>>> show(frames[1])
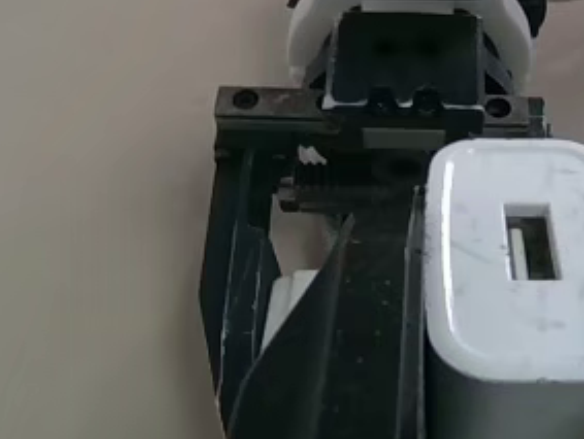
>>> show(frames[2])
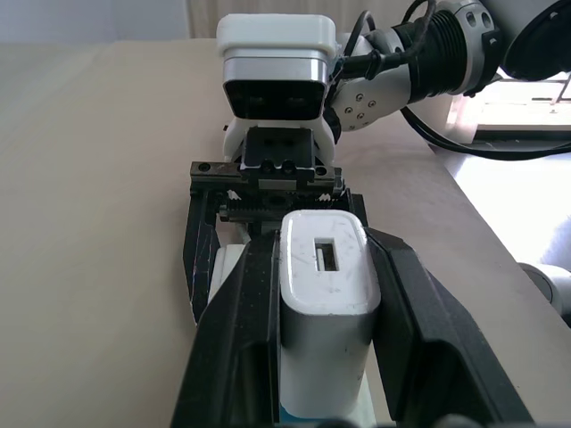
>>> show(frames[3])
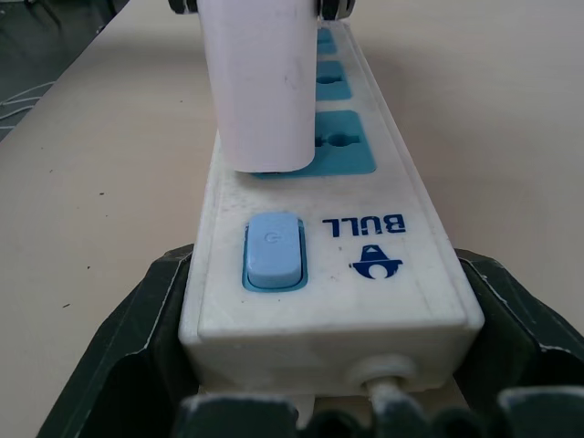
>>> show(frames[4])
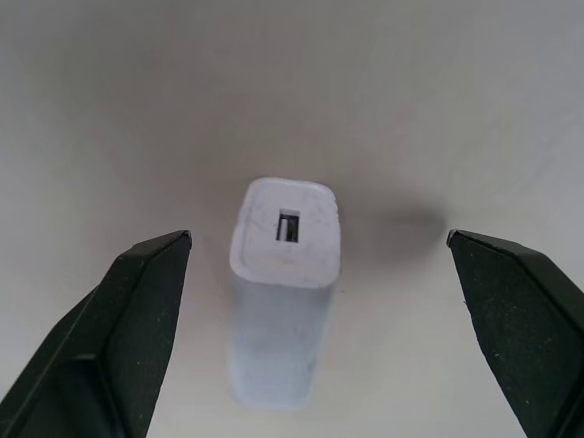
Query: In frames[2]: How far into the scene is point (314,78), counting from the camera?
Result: 14.0cm.
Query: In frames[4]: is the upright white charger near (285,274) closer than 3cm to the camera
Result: No.
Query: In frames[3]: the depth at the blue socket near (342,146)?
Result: 10.6cm.
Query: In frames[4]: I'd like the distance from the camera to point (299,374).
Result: 10.3cm.
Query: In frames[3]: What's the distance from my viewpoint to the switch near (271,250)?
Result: 7.1cm.
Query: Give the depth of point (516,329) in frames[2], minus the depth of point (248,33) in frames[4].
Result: 9.9cm.
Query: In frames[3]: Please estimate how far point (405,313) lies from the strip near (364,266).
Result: 1.2cm.
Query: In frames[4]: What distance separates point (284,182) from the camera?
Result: 9.8cm.
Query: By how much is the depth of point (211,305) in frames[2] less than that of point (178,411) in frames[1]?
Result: 14.0cm.
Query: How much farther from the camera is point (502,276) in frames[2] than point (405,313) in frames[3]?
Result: 14.0cm.
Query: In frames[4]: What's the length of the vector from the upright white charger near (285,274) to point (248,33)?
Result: 5.0cm.
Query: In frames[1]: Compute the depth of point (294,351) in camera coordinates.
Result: 7.0cm.
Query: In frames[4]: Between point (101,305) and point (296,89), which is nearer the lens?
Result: Point (101,305).
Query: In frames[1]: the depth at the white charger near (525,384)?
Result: 7.0cm.
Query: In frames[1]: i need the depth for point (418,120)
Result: 18.3cm.
